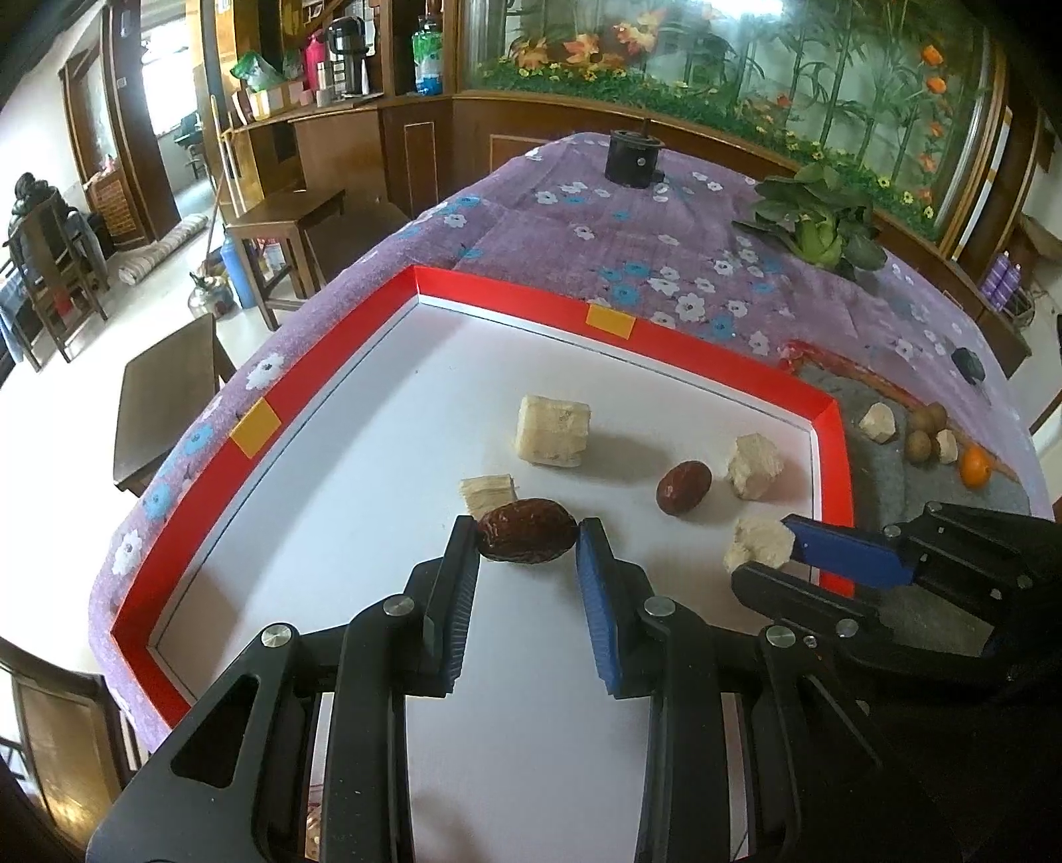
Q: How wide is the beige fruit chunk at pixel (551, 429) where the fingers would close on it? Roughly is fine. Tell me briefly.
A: Around 1 inch, I'd say.
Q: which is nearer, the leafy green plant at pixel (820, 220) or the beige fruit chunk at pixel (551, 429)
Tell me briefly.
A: The beige fruit chunk.
